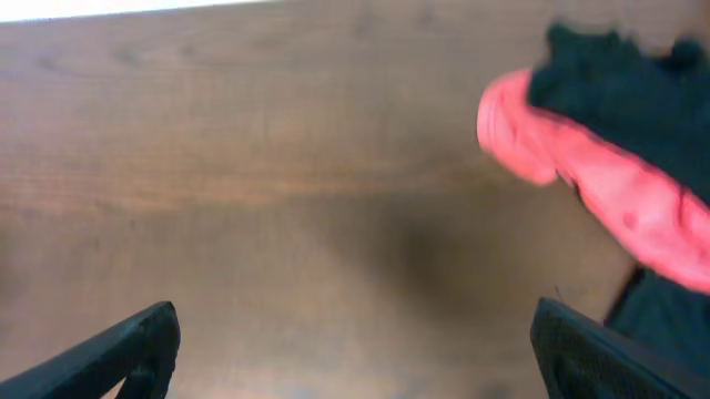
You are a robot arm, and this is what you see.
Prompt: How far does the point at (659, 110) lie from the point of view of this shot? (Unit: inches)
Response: ~13.1 inches

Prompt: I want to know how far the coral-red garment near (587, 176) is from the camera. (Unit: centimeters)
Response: ~33.9 centimeters

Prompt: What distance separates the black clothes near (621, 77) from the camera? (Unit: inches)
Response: ~14.6 inches

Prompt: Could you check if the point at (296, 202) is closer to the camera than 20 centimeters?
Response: no

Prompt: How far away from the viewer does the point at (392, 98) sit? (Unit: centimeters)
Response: ~43.5 centimeters

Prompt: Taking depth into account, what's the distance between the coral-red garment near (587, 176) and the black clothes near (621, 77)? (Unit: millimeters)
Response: ~125 millimeters

